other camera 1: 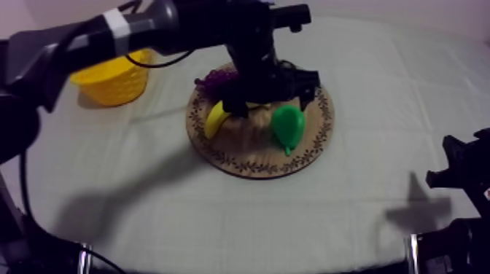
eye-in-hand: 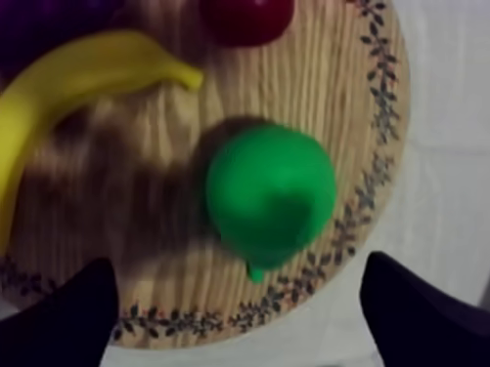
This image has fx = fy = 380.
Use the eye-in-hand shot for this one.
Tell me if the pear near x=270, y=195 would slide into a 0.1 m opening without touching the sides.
yes
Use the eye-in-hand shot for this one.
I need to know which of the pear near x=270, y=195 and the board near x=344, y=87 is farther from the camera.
the board
